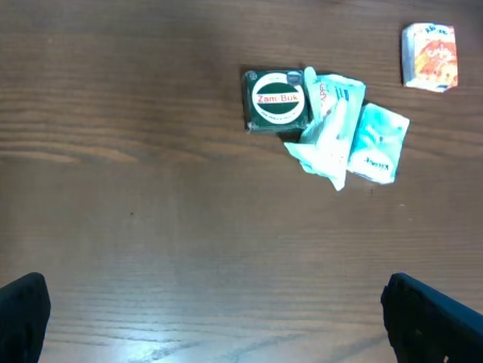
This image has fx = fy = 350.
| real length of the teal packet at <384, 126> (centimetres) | 7.7 |
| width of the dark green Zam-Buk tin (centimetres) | 6.4 |
